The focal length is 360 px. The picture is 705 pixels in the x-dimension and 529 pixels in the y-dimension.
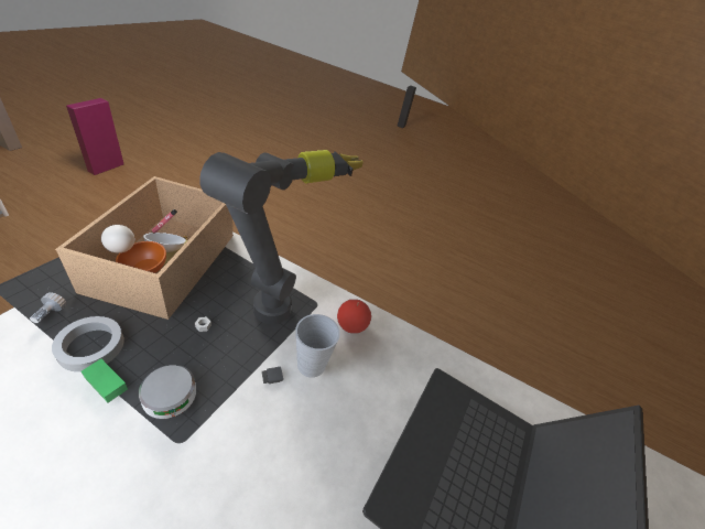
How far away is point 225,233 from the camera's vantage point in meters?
0.912

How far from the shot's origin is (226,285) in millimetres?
838

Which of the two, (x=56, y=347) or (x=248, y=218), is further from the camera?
(x=56, y=347)

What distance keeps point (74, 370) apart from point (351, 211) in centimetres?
195.4

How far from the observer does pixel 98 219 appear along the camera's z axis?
748mm

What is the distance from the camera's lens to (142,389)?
1.959 ft

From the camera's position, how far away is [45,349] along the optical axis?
25.67 inches

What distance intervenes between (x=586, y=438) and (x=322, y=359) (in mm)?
455

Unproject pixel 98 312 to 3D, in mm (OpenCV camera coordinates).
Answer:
(-507, 96, 727)

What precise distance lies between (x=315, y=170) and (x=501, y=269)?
1.782 metres

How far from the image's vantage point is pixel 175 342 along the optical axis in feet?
2.328

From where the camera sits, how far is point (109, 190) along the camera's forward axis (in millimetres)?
2137

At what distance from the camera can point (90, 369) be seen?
61.9cm

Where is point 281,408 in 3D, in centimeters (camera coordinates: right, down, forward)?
(-12.8, 25.8, 65.3)

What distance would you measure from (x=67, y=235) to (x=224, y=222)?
144.8 cm

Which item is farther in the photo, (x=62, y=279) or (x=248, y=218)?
(x=62, y=279)

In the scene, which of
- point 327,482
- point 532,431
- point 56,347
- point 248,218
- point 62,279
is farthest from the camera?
point 62,279

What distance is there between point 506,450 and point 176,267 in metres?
0.711

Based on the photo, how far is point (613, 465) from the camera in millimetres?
524

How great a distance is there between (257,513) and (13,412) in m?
0.414

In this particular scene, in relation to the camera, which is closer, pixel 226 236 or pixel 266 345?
pixel 266 345

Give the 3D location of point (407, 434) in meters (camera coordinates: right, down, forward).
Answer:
(0.097, 0.303, 0.647)

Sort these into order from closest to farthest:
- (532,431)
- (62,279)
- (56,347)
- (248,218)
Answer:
1. (248,218)
2. (56,347)
3. (532,431)
4. (62,279)
